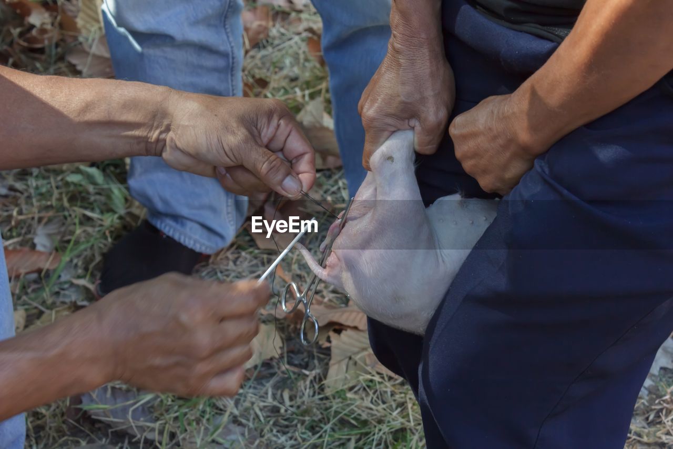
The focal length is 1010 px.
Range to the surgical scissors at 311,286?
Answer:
~89.7 cm
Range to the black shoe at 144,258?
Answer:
~113.8 cm
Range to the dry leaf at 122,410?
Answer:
~103.1 cm
